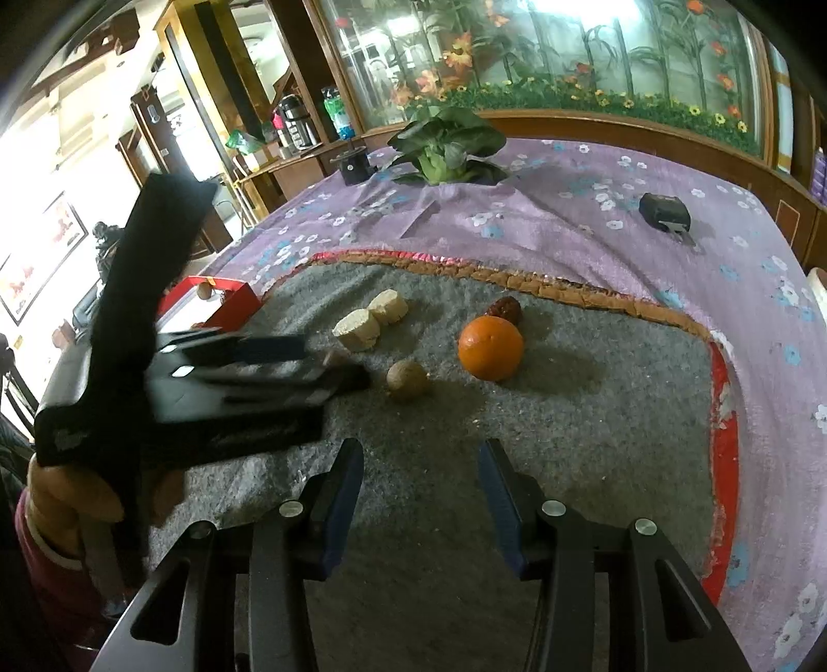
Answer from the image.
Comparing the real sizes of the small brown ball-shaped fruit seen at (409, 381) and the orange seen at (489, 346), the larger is the orange.
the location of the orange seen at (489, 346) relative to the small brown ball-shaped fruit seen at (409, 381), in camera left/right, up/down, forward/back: 3.9cm right, 1.7cm up and 1.4cm back
